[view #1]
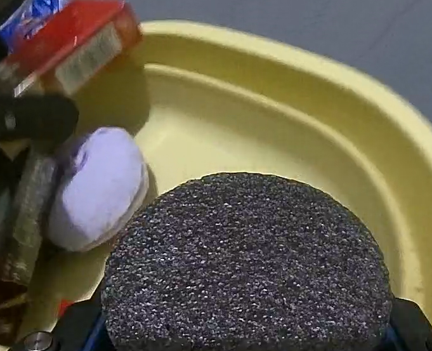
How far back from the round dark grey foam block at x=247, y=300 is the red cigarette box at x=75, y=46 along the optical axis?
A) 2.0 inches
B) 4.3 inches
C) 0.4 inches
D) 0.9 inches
B
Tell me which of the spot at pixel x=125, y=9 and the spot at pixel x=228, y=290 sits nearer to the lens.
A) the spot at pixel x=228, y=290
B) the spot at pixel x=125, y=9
A
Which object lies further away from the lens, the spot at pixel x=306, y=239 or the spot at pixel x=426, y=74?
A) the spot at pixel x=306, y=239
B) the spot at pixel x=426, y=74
B
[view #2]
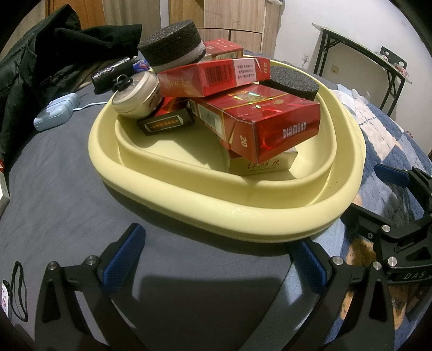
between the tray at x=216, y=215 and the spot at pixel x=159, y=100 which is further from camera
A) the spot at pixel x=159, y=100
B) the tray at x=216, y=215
A
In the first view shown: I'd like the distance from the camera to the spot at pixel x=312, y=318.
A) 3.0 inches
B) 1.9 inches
A
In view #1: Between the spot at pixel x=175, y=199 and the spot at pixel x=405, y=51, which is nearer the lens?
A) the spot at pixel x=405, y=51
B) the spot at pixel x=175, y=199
B
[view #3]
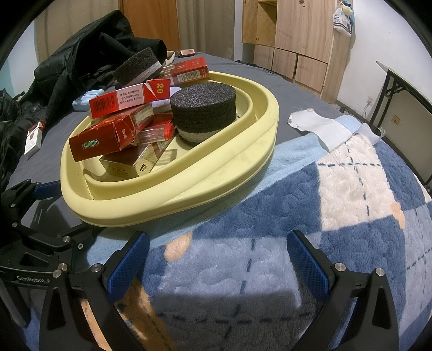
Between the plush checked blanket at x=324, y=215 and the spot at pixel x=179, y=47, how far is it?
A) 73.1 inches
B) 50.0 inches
A
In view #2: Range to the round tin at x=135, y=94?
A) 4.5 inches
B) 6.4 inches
A
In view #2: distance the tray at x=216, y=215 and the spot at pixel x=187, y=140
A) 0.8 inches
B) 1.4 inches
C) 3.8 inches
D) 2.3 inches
C
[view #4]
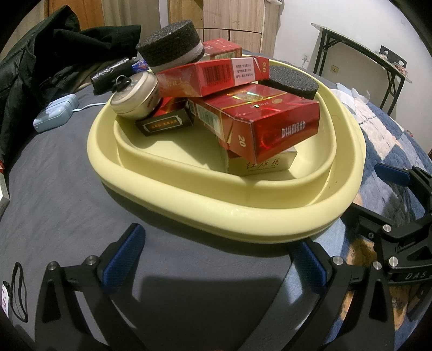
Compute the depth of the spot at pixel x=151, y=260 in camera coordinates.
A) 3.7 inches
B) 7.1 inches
A
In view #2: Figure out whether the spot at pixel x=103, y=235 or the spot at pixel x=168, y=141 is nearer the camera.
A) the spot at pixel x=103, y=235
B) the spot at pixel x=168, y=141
A
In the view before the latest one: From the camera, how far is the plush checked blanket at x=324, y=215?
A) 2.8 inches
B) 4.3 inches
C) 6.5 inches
B
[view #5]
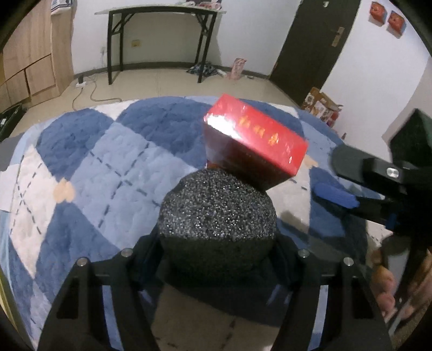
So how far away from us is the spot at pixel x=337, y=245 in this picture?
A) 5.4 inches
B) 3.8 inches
A
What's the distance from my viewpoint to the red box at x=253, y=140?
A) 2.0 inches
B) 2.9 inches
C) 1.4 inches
B
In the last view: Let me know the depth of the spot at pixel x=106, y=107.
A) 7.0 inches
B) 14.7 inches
A
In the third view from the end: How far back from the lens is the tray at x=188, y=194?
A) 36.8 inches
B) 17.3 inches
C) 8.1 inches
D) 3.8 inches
D
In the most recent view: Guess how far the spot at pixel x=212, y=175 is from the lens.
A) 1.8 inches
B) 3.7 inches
B
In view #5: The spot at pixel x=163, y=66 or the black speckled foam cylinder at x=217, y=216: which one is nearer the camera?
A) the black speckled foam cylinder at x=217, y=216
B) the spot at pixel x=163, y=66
A
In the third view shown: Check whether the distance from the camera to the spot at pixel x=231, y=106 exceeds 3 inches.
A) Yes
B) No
A
